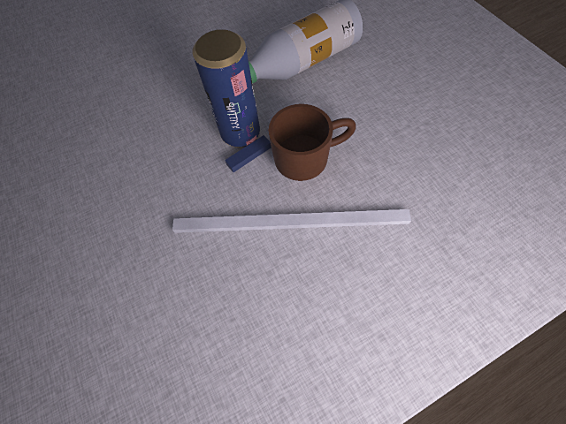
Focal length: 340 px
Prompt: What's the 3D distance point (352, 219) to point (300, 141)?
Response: 5 inches

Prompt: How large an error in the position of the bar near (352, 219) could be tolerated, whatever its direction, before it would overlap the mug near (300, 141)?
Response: 2 inches

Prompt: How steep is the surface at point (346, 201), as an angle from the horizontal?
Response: 0 degrees

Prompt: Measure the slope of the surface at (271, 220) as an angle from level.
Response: 0 degrees

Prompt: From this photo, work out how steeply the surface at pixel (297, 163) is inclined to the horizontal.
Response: 88 degrees

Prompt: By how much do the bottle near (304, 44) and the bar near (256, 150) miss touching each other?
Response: 3 inches

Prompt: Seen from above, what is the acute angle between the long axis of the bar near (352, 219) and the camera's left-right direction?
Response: 1 degree

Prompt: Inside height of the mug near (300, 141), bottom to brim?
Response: 2 inches

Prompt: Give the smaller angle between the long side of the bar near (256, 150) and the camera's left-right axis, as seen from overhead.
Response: 38 degrees

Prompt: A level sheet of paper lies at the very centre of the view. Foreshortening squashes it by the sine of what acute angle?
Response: 64 degrees

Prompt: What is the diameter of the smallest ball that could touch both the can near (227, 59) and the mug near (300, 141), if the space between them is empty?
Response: 1 inch

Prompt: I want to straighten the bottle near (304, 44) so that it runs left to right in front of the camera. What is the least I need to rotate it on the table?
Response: 33 degrees

